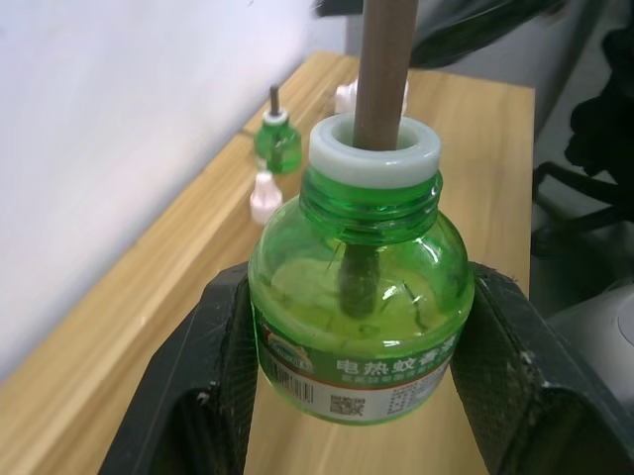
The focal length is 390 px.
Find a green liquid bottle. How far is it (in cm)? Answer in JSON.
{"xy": [359, 317], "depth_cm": 6.6}
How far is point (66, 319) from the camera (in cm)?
27.5
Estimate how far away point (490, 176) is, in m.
0.369
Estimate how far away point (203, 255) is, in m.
0.312
